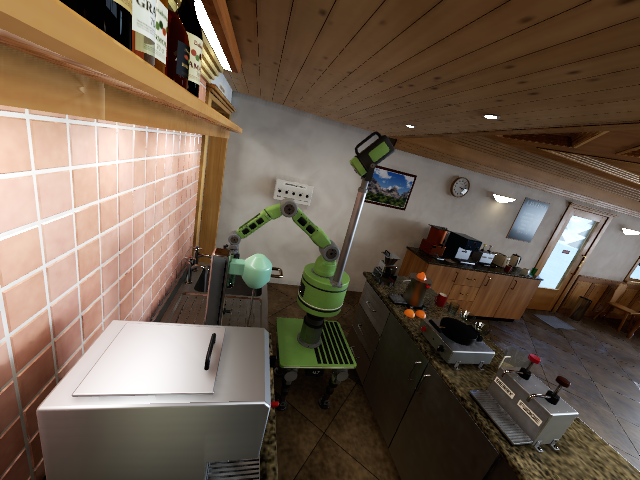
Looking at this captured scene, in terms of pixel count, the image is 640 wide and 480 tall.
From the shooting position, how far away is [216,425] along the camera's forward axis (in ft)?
1.71

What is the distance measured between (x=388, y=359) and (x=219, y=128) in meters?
1.92

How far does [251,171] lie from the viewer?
3.11 m

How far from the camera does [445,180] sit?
3.71 metres

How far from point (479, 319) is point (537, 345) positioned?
79.8 cm

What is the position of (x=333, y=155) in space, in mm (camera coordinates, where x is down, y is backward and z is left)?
(-1094, -3250, -175)

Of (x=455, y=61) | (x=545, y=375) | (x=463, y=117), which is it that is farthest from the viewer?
(x=545, y=375)

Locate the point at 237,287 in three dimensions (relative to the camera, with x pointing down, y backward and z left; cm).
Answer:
(39.4, -208.5, 68.5)

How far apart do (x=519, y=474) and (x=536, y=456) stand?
0.479ft

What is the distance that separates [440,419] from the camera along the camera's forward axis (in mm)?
1377

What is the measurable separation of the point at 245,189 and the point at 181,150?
1861 millimetres

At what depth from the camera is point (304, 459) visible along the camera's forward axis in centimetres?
166.5

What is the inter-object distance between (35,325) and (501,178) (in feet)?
16.11

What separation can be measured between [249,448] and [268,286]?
309.0 cm

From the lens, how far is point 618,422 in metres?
2.68

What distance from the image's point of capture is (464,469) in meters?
1.20

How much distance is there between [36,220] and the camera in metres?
0.50

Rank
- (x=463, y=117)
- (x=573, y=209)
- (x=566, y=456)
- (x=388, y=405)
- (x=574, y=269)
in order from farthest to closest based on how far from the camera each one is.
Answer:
1. (x=574, y=269)
2. (x=573, y=209)
3. (x=388, y=405)
4. (x=463, y=117)
5. (x=566, y=456)

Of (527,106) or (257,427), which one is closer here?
(257,427)

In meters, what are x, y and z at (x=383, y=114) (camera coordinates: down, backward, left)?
(-1.069, -2.139, -0.541)

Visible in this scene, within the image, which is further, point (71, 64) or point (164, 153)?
point (164, 153)

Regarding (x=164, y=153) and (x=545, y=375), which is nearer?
(x=164, y=153)

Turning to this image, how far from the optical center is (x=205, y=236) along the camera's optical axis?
3.12 meters
